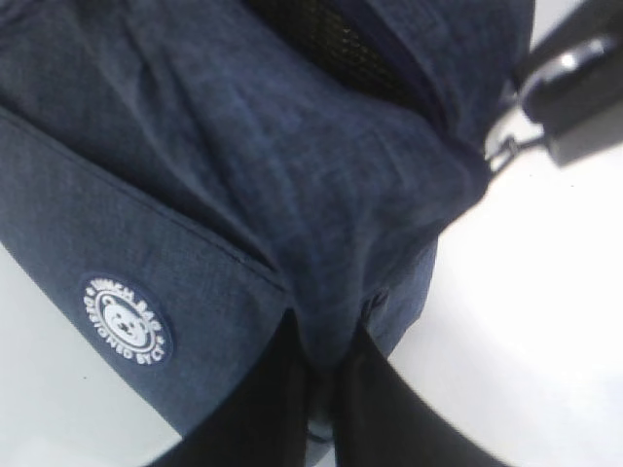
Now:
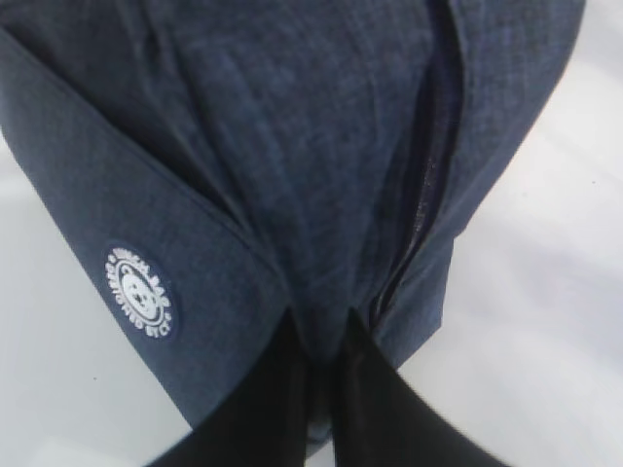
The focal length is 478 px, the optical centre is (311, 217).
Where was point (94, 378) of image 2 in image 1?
[85, 393]
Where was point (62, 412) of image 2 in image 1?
[53, 426]
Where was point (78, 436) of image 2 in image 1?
[68, 451]
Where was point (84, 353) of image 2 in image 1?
[75, 368]
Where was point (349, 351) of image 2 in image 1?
on the gripper
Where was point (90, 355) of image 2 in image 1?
[80, 370]
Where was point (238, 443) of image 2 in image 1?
on the gripper
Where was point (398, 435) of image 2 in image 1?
on the gripper
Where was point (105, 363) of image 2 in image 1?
[96, 378]
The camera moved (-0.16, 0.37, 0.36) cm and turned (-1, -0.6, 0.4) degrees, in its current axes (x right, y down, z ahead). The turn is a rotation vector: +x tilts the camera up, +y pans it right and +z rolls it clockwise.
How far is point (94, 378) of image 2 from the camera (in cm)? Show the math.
Same point in image 1: (85, 393)
Lens distortion: small
With the camera's turn undone = (85, 393) rotated by (1, 0.6, -0.4) degrees = (94, 384)
Shift in y = 384 − 378 = 6 px, too small to triangulate
Depth by eye ≈ 22.1 cm
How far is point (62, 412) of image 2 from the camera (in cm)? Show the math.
Same point in image 1: (53, 426)
Lens distortion: small
With the camera's turn undone = (53, 426) rotated by (1, 0.6, -0.4) degrees = (63, 417)
Shift in y = 417 − 412 = 5 px, too small to triangulate
Depth by eye ≈ 21.2 cm
